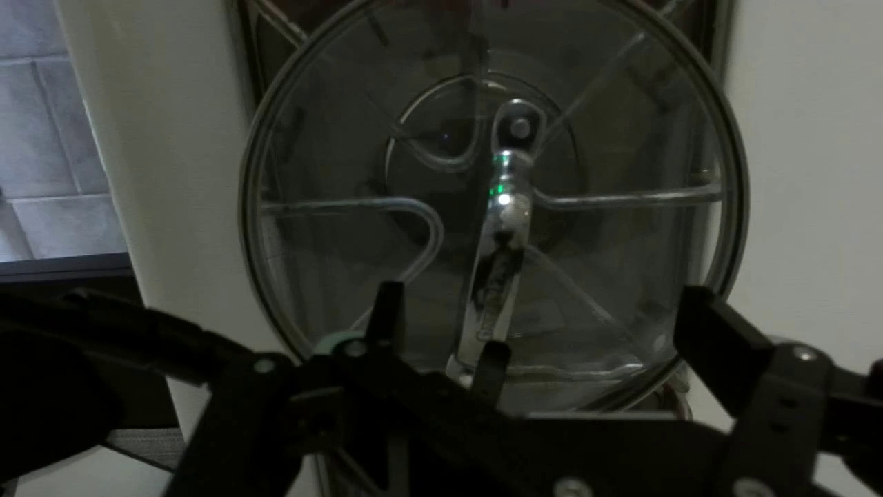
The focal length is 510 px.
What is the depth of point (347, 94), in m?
0.237
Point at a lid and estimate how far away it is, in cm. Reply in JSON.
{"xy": [498, 126], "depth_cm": 17.7}
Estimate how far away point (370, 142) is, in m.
0.245
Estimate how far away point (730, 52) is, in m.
0.222
